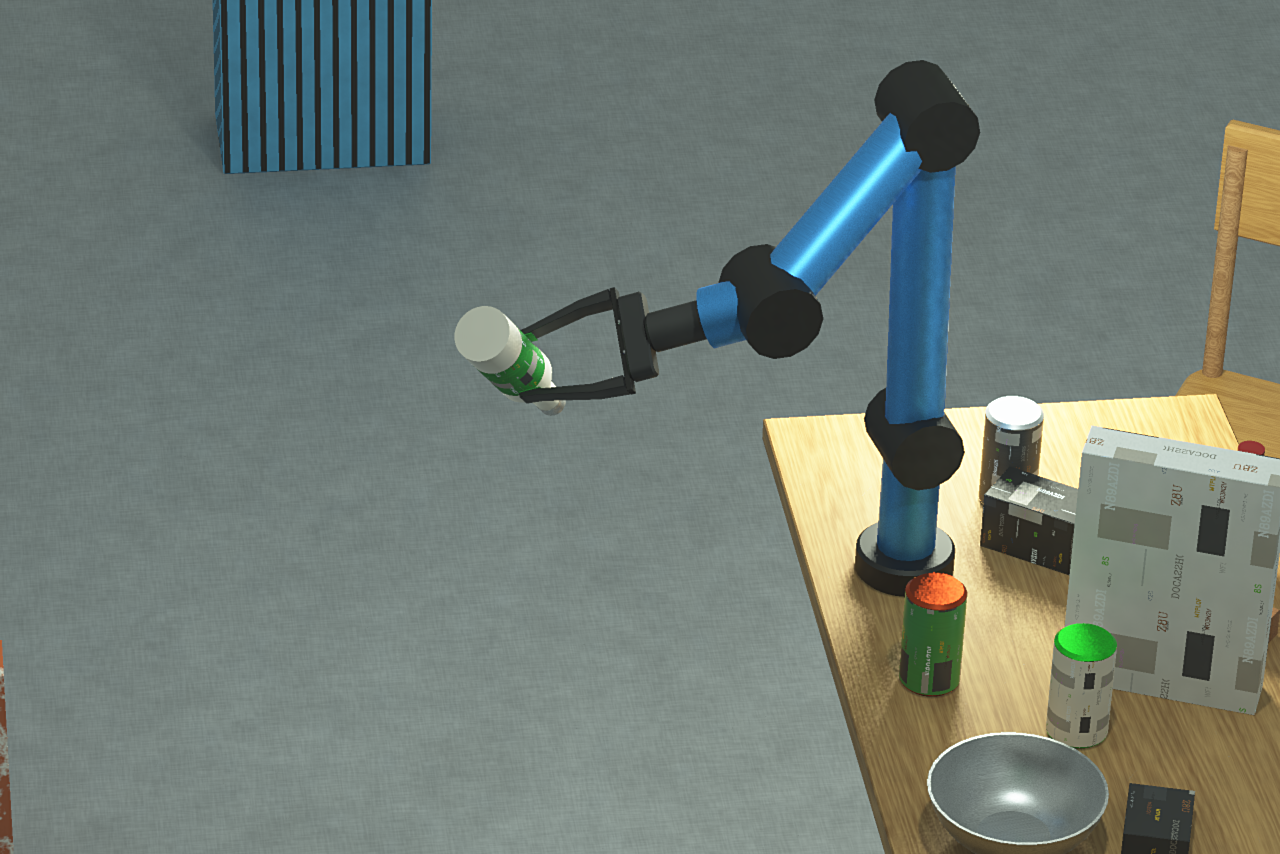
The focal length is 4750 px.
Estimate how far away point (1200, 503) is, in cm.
496.3
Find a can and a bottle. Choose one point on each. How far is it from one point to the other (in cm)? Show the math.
Can: at (933, 634), depth ≈ 505.0 cm
Bottle: at (504, 355), depth ≈ 487.7 cm
Difference across the image ≈ 53.8 cm
Depth difference = 505.0 - 487.7 = 17.3 cm
Distance = √(difference across the image² + depth difference²) = √(53.8² + 17.3²) = 56.5 cm
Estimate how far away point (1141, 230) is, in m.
7.75
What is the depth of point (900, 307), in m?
5.07
